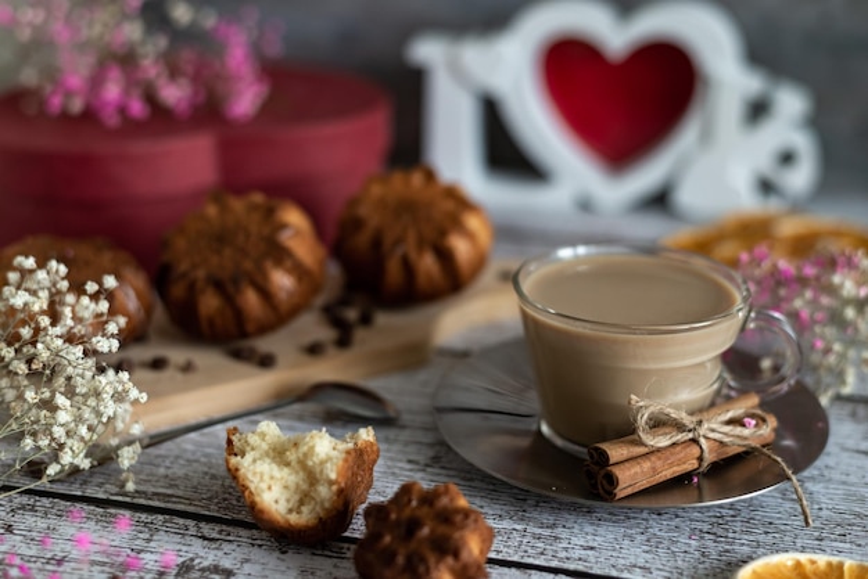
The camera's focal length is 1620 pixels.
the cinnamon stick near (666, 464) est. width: 1.0 cm
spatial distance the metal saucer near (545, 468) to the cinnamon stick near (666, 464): 4.3 cm
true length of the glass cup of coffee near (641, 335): 9.6 cm
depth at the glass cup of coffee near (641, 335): 55.0 cm
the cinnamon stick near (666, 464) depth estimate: 54.9 cm
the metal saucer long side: 13.6 cm
